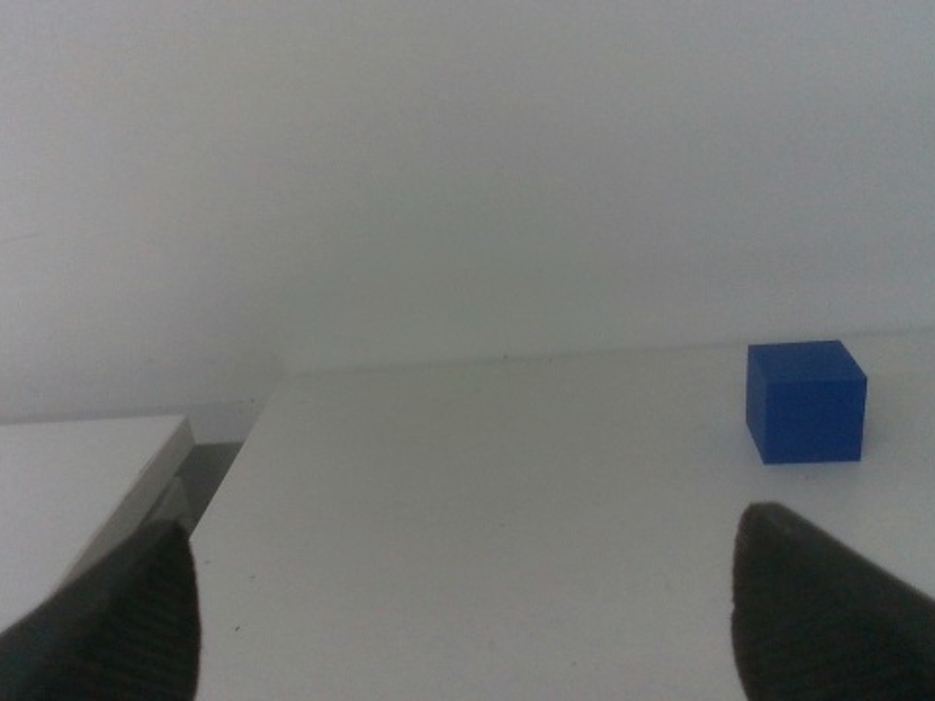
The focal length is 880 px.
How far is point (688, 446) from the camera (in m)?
0.51
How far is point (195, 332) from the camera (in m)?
0.66
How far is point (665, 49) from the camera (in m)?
0.56
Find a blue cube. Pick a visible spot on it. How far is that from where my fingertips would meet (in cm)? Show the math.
Where the fingertips would meet: at (473, 566), depth ≈ 11.9 cm
Blue cube: at (807, 376), depth ≈ 46.8 cm
Ahead = object depth − fingertip depth = 46.8 − 11.9 = 34.9 cm
Right of the fingertips ≈ 18.8 cm
Down from the fingertips ≈ -1.7 cm
Straight-line distance = √(ahead² + right² + down²) = √(34.9² + 18.8² + (-1.7)²) = 39.7 cm
